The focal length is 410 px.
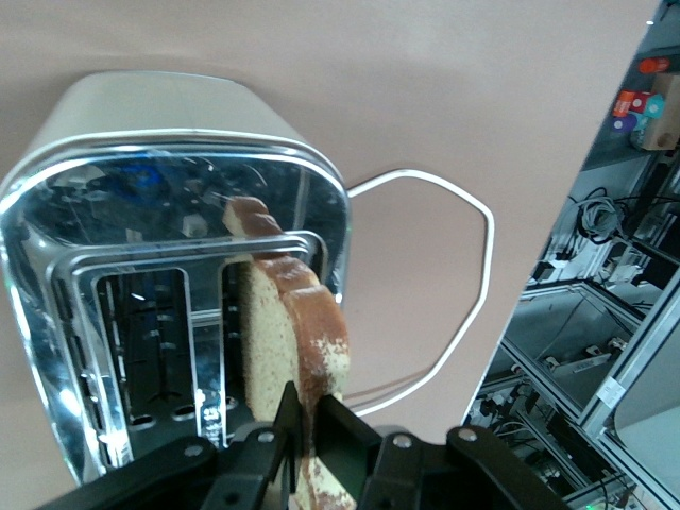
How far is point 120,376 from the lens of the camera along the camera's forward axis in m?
0.204

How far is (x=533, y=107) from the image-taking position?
44.3 centimetres

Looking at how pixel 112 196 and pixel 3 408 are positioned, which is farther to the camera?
pixel 3 408

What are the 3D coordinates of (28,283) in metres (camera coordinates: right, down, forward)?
(-0.124, 0.010, 0.161)

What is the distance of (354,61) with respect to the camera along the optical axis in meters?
0.342

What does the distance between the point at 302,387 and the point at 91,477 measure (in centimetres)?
17.3

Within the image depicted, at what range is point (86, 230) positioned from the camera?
158 mm

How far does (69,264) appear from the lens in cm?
16.2

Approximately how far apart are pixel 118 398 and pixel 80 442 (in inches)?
1.37

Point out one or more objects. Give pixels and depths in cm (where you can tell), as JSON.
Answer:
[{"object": "white cord", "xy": [487, 268]}, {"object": "bread", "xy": [287, 351], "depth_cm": 16.1}]

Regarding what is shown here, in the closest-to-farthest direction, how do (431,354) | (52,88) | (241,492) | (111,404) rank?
(241,492), (111,404), (52,88), (431,354)

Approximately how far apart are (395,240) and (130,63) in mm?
299

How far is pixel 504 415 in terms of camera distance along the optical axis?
2310 mm

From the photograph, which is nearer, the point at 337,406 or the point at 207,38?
the point at 337,406

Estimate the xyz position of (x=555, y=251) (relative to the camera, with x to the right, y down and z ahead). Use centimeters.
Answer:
(87.8, -2.3, 169.4)

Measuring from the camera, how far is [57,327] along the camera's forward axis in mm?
174

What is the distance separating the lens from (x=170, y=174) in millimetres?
161

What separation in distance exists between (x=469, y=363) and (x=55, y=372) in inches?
23.60
